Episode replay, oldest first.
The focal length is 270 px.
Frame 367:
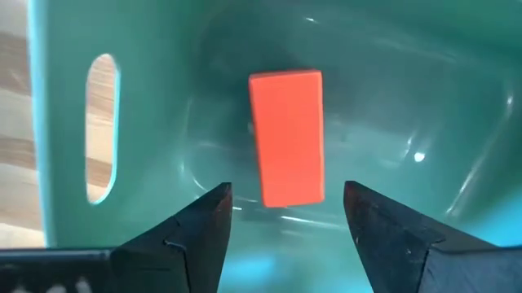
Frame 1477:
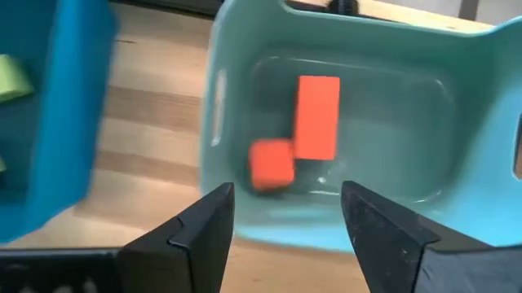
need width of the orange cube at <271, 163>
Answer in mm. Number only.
33
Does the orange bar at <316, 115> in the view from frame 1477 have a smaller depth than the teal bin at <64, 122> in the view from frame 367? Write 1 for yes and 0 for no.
0
